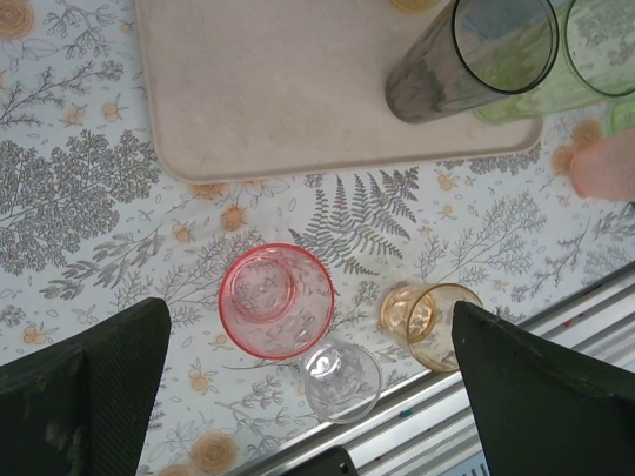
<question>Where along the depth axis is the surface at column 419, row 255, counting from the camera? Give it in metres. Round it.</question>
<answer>~0.45 metres</answer>
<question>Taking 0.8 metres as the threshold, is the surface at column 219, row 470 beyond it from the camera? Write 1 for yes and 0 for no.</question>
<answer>0</answer>
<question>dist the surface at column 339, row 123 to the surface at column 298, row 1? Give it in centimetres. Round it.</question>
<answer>~12 centimetres</answer>
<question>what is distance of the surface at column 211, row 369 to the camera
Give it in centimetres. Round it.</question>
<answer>~40 centimetres</answer>
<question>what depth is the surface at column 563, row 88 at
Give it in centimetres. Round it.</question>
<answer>~35 centimetres</answer>
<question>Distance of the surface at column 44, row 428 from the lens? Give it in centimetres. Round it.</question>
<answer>~8 centimetres</answer>
